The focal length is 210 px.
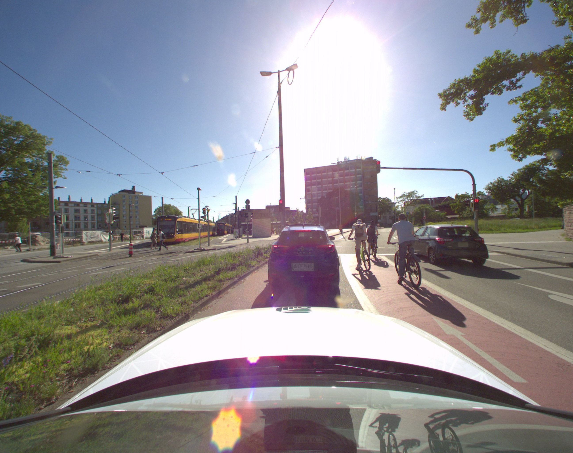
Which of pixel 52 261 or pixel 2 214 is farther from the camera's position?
pixel 2 214

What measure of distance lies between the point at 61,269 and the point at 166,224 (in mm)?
15316

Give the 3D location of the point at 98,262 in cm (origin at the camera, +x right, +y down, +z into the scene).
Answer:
(-1075, 205, 1201)

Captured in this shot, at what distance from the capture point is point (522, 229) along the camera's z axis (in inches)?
894

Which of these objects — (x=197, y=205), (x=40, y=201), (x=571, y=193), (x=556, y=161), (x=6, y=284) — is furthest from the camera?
(x=40, y=201)

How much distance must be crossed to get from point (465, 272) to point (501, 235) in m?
17.5

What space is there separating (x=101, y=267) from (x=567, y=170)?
24.5 metres

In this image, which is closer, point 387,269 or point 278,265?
point 278,265

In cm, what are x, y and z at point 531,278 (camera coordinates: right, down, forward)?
(656, 142, 583)

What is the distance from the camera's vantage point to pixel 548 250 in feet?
32.8

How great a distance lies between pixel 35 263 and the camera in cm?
1213

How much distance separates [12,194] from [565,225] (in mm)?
64397

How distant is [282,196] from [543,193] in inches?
612

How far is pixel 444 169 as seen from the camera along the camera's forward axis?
15050 millimetres

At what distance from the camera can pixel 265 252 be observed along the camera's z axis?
1069 cm

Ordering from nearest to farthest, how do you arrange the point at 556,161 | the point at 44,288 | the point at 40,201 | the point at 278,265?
the point at 278,265 < the point at 44,288 < the point at 556,161 < the point at 40,201

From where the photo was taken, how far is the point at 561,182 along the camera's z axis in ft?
39.1

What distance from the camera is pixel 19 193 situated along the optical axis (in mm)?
32068

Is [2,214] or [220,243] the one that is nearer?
[220,243]

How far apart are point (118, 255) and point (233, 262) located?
1263 cm

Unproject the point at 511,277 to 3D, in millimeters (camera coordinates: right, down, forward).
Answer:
(6192, 1437, 5999)

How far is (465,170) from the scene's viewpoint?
1507 centimetres

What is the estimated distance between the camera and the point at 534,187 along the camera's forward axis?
13.0 m
